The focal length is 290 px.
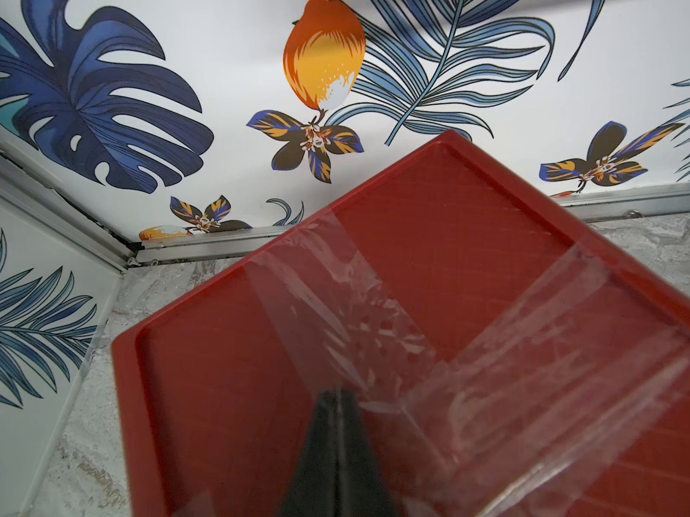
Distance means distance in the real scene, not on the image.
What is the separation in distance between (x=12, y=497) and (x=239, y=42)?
0.464m

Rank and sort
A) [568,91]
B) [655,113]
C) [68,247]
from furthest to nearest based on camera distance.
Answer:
1. [68,247]
2. [655,113]
3. [568,91]

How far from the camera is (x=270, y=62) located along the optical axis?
0.800 ft

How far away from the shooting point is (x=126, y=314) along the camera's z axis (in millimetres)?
369

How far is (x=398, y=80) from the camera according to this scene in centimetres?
26.4

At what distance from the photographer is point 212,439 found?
0.100 metres

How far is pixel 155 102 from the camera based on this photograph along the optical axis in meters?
0.267

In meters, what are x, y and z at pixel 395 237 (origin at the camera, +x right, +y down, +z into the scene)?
(0.022, -0.009, 0.127)

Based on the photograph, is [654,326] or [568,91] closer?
[654,326]

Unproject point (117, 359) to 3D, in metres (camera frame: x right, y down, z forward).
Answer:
(-0.091, 0.037, 0.116)

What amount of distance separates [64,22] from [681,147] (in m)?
0.619

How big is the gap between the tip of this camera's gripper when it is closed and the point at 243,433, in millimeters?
34

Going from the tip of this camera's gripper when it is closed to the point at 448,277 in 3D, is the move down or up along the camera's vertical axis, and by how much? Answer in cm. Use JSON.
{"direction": "up", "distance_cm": 4.0}

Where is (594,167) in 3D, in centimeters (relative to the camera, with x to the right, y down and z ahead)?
(30.6, -10.5, 35.7)

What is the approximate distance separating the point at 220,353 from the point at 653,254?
43.7 cm

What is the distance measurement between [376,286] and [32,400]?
0.438 m

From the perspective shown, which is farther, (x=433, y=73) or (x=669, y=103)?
(x=669, y=103)

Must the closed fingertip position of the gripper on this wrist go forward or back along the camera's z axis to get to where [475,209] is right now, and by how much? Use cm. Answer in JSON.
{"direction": "forward", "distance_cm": 3.0}

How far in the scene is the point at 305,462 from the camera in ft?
0.219

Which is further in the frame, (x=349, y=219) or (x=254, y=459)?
(x=349, y=219)

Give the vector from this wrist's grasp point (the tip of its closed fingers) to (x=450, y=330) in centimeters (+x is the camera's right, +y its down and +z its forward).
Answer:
(3.9, -2.2, 0.7)

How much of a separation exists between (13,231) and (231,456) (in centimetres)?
41.3

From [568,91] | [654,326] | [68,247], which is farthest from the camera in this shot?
[68,247]

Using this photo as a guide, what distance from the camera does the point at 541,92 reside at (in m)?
0.281

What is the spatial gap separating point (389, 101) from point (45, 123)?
34.3 centimetres

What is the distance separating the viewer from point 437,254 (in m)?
0.120

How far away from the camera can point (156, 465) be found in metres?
0.096
